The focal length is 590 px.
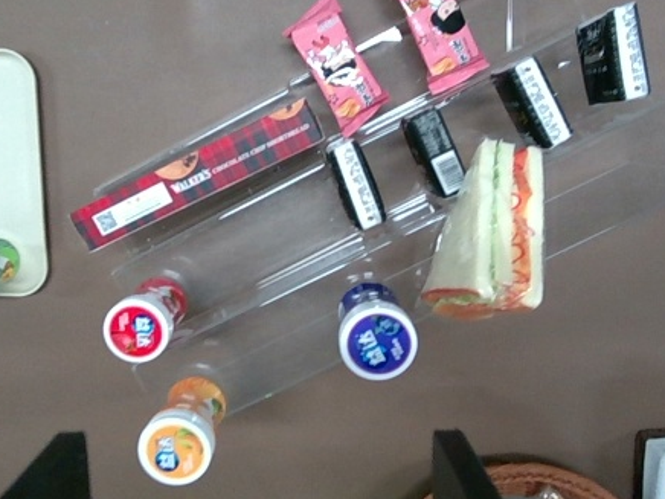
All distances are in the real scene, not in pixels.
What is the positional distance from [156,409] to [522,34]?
572 mm

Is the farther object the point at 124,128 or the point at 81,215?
the point at 124,128

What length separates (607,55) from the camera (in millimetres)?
478

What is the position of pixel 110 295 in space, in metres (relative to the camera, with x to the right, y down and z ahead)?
(-0.248, 0.051, 0.645)

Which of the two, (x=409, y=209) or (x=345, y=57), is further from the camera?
(x=409, y=209)

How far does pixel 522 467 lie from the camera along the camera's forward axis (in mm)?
638

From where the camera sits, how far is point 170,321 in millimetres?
484

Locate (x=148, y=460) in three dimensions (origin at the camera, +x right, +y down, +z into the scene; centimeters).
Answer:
(-13.6, 15.5, 42.9)

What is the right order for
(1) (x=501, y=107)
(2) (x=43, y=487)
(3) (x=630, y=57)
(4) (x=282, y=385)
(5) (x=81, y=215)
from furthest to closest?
(4) (x=282, y=385) > (1) (x=501, y=107) > (5) (x=81, y=215) > (3) (x=630, y=57) > (2) (x=43, y=487)

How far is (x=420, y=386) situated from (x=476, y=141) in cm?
27.9

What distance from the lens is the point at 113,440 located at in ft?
2.220

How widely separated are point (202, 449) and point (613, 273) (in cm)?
47.7

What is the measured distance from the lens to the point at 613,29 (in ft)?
1.531

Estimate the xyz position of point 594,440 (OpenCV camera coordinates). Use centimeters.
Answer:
(29.8, 21.8, 68.9)

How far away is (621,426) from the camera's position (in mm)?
687

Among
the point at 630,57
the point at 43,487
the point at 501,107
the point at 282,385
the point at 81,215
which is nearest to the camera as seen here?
the point at 43,487

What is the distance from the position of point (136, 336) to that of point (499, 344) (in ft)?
1.302

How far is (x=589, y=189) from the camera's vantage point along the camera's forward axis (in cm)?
63.8

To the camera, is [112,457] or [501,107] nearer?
[501,107]

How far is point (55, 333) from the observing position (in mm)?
651

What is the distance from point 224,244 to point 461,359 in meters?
0.293

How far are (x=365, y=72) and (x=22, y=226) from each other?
1.328ft

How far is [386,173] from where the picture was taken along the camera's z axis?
0.622 meters
